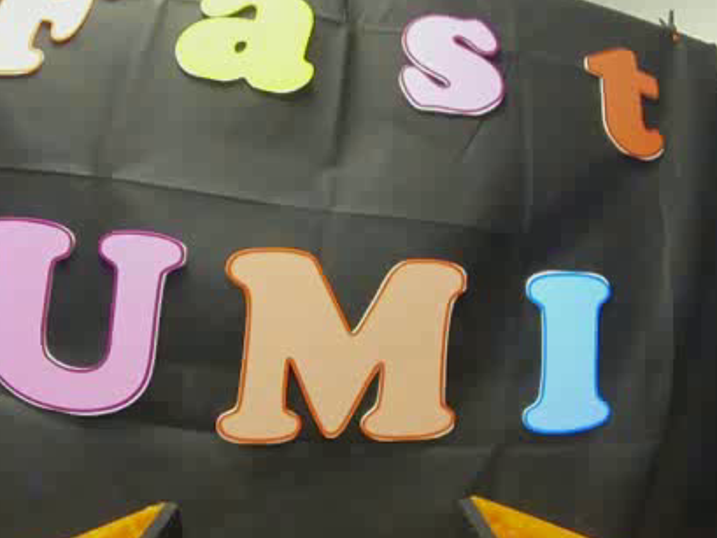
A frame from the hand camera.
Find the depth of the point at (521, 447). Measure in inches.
~29.0 inches.
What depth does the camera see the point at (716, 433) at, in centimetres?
~68.8 centimetres.
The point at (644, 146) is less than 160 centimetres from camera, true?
Yes.
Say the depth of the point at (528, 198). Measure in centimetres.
~79.7 centimetres.
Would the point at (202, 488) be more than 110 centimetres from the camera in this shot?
No.
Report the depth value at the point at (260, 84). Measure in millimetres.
~790 millimetres.
